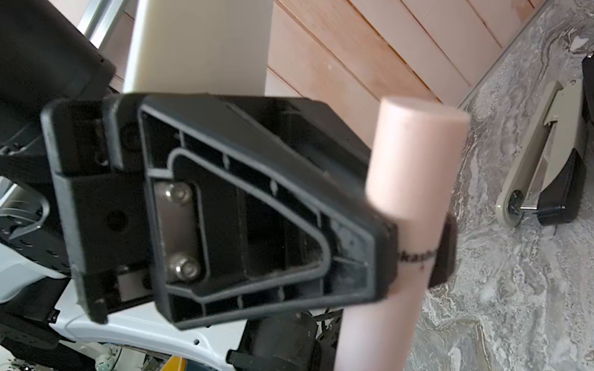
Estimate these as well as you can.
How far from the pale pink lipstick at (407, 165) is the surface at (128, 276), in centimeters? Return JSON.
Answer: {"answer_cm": 9.4}
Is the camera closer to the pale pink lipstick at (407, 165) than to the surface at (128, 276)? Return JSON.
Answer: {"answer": true}
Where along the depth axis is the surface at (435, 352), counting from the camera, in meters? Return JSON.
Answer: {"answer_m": 0.376}
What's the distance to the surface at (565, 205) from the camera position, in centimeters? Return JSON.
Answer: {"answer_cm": 31.6}
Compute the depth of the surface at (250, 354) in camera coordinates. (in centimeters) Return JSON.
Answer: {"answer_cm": 36.2}
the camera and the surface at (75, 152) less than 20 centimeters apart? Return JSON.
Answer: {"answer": true}
